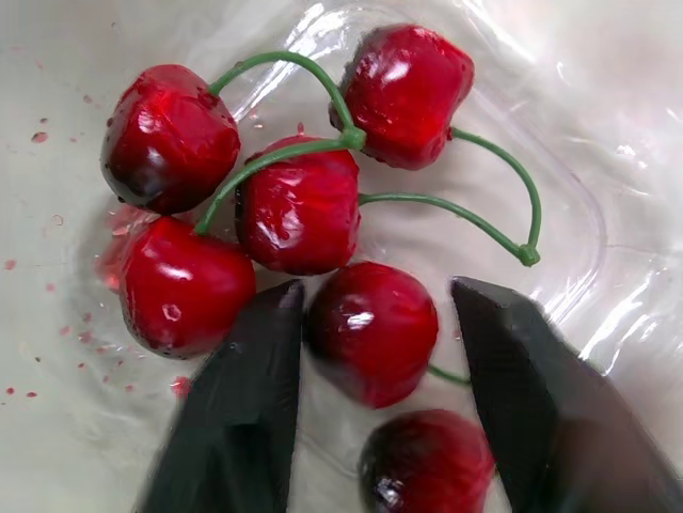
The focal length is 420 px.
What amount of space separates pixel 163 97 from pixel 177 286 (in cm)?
3.7

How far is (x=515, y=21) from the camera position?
10.2cm

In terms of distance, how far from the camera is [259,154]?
0.091 m

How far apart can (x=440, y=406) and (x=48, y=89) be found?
12.9 cm

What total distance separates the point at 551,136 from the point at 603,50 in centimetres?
2.4

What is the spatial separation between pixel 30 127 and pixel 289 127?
65 millimetres

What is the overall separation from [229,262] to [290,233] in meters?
0.017

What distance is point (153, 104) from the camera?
0.262 ft

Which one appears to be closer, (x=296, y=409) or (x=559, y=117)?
(x=296, y=409)

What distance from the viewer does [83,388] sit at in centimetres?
11.1

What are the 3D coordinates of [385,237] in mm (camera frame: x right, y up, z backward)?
(11, 5, -108)

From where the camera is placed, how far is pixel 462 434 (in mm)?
96

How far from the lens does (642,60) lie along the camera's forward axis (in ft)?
0.344

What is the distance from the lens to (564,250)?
0.357 ft

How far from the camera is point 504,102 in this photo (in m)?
0.105

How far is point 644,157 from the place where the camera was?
105 millimetres

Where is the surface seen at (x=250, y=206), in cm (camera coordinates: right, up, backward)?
(-1.9, 1.0, -8.7)

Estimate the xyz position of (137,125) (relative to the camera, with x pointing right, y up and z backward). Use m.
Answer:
(-0.039, 0.025, -0.079)

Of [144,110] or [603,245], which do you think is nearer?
[144,110]

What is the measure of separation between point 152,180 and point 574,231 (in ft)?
0.335

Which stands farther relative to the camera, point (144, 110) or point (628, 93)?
point (628, 93)
